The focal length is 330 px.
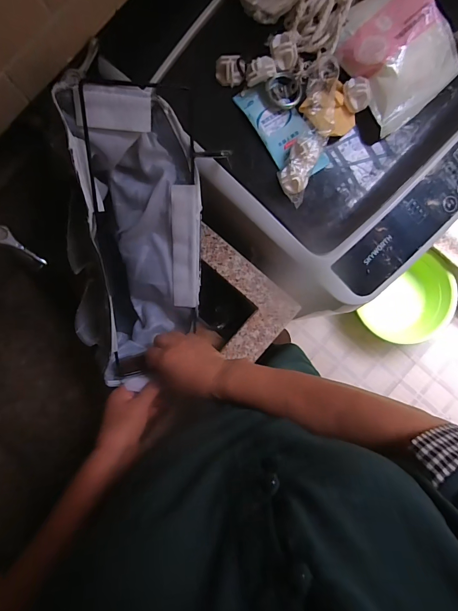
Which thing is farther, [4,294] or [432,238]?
[4,294]

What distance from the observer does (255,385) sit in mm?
366

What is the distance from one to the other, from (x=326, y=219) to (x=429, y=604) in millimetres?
383

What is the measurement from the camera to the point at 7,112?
1.254 feet

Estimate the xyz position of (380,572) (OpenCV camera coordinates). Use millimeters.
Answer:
(75, 131, 164)

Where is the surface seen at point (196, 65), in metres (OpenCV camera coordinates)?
(-0.043, -0.318, 0.439)

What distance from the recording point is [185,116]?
447 mm

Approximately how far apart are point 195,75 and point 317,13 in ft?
0.529

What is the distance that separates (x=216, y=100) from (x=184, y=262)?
223mm

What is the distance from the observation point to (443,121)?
0.432 metres

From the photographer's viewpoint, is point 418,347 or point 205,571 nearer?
point 205,571

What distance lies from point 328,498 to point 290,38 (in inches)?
18.58

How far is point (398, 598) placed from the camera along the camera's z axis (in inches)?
6.13

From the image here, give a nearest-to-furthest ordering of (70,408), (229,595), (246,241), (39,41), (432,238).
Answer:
(229,595) < (39,41) < (432,238) < (246,241) < (70,408)

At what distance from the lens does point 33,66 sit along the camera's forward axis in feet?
1.220

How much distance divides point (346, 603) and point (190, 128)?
0.487m

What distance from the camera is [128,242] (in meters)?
0.475

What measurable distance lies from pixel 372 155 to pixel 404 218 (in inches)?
3.68

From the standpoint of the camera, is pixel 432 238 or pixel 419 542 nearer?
pixel 419 542

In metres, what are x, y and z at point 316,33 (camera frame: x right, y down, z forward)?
(0.103, -0.318, 0.387)

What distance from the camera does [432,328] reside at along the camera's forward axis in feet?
4.153

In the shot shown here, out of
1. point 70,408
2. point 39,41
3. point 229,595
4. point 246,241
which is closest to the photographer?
point 229,595

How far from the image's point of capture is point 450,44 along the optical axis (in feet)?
1.317
